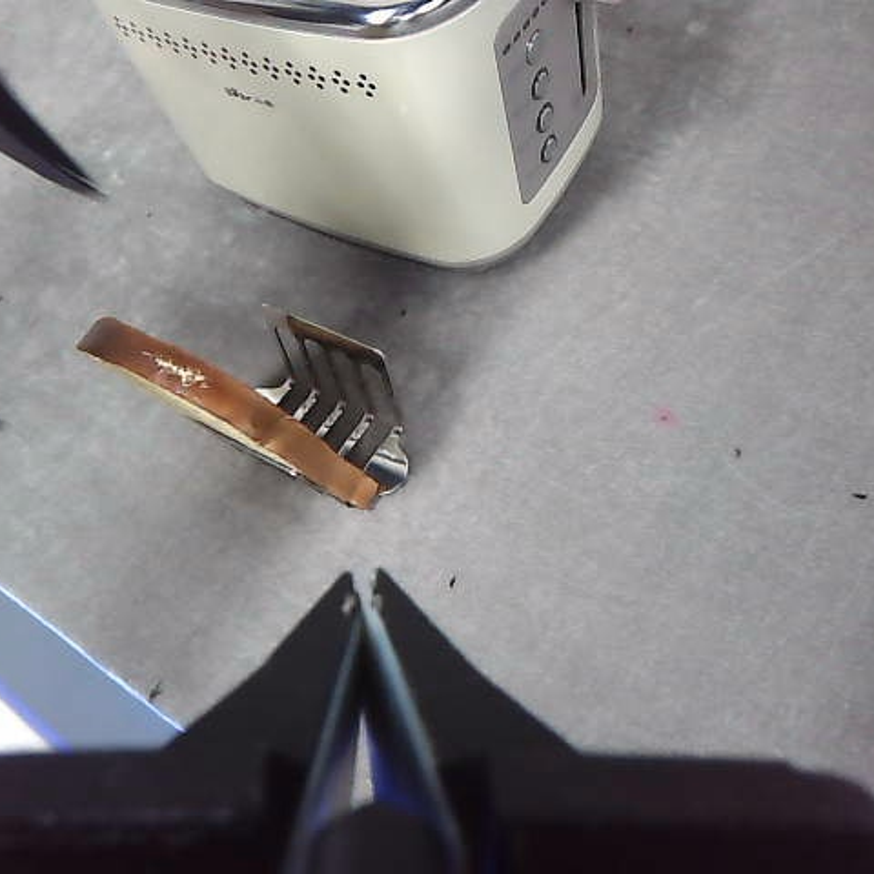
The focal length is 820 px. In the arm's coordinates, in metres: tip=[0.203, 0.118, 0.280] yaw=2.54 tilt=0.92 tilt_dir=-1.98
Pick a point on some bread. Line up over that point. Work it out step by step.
Bread: at (224, 403)
Going straight down, the gripper lands at: (511, 813)
Offset right in the image ≈ -0.089 m
Offset up in the image ≈ 0.134 m
Image right, in the arm's axes = (cos(yaw), sin(yaw)) = (cos(2.54), sin(2.54)) = (-0.824, 0.566)
Image up, in the arm's axes = (-sin(yaw), cos(yaw)) = (-0.566, -0.824)
Move = offset right × image right + offset up × image up = -0.089 × (-0.824, 0.566) + 0.134 × (-0.566, -0.824) = (-0.003, -0.161) m
Target = tip + move = (0.203, 0.118) + (-0.003, -0.161) = (0.200, -0.043) m
Distance to move = √((-0.003)² + (-0.161)²) = 0.161 m
Lined up to begin with (within 0.02 m)? 0.161 ≥ 0.02, so no
